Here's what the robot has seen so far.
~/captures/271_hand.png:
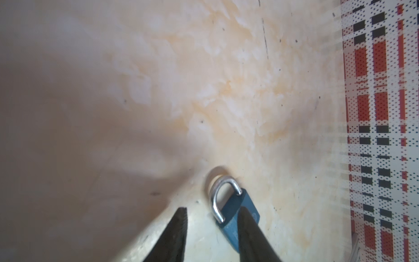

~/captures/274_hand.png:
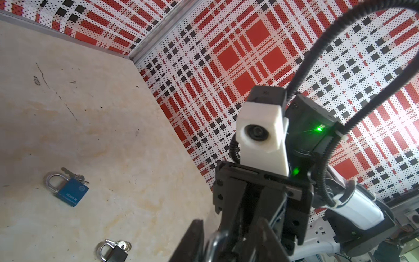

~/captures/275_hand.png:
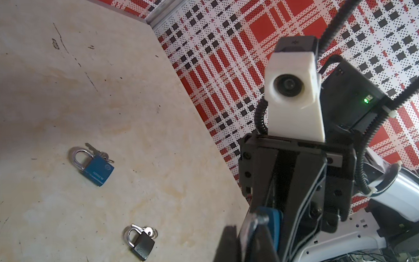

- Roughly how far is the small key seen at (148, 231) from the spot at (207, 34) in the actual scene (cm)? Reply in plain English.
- The distance is about 62.1 cm.
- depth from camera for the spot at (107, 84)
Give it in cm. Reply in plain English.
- Around 49.3 cm.
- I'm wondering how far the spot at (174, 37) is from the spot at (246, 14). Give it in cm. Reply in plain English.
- The distance is about 28.9 cm.
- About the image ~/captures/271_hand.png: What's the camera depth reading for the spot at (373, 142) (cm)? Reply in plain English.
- Roughly 40.7 cm.
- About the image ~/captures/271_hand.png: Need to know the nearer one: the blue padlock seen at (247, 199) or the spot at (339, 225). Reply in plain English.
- Looks like the blue padlock seen at (247, 199).
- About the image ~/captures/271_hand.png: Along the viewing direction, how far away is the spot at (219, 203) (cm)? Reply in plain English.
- I'd say 13.1 cm.
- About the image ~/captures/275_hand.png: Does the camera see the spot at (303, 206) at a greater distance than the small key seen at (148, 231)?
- Nope
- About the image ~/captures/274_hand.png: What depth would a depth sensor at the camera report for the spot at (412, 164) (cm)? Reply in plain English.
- Estimated at 55.1 cm.
